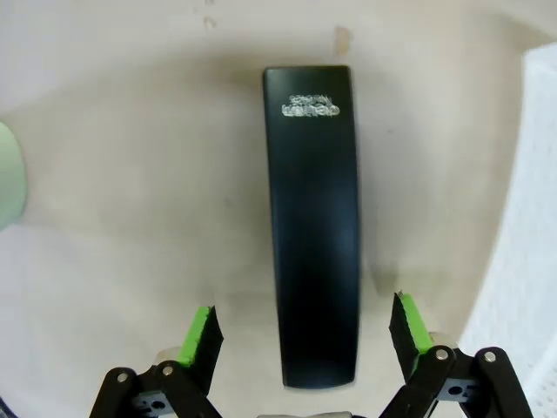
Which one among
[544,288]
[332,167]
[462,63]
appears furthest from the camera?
[544,288]

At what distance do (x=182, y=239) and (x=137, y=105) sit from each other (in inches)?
2.62

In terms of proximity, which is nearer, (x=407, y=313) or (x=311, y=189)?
(x=311, y=189)

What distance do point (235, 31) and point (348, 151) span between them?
0.074 metres

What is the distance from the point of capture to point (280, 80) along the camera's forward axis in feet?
0.295

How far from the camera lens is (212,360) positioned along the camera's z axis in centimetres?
12.3

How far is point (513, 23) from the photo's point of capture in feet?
0.346

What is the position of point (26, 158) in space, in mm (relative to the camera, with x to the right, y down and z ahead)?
(-144, -37, 130)

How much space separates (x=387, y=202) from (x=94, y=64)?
15.4 centimetres

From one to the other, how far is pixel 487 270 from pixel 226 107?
6.36 inches

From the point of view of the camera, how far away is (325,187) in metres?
0.095

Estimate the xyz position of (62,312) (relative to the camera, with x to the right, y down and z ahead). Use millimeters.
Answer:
(-148, 58, 167)

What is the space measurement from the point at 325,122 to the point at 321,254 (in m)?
0.041

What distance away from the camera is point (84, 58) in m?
0.114

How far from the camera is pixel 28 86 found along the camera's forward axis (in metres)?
0.116

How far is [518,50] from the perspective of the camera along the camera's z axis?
0.364 feet

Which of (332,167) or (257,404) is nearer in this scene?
(332,167)

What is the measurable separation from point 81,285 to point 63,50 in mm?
132

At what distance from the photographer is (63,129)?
0.413 feet

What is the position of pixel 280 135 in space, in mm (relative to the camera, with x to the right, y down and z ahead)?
(-1, -27, 93)

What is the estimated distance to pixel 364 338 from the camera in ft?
0.558

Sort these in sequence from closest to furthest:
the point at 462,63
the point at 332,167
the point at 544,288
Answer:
the point at 332,167 → the point at 462,63 → the point at 544,288

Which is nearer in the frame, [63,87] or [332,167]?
[332,167]
